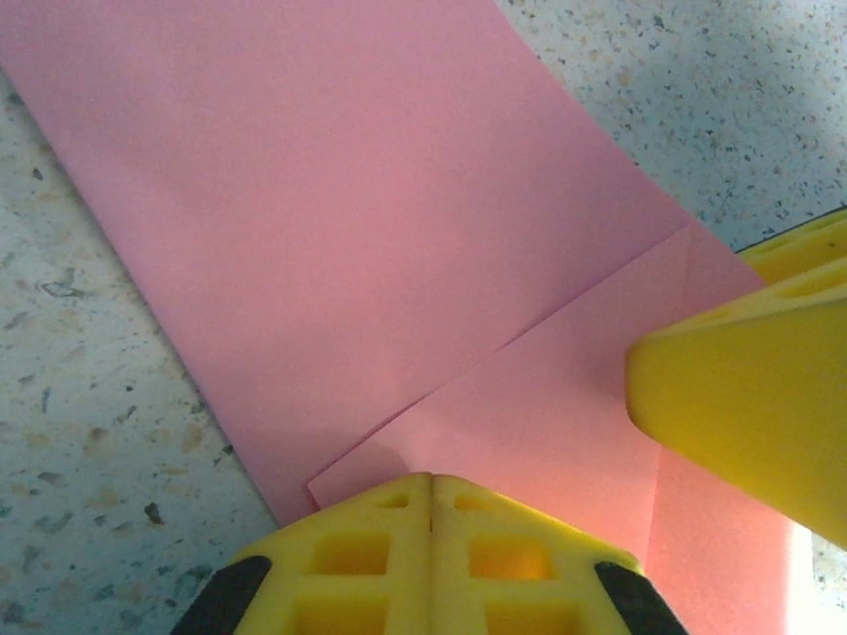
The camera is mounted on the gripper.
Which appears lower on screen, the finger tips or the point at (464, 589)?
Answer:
In the 2D image, the point at (464, 589) appears lower than the finger tips.
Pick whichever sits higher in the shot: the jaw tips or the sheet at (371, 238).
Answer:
In the shot, the sheet at (371, 238) appears higher than the jaw tips.
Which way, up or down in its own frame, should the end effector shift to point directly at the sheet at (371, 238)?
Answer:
It's up in the gripper's frame.
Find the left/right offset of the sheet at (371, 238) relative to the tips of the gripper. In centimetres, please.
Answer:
Close to 1.2 centimetres left.
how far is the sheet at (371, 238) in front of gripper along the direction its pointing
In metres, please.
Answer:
0.028 metres in the pointing direction.
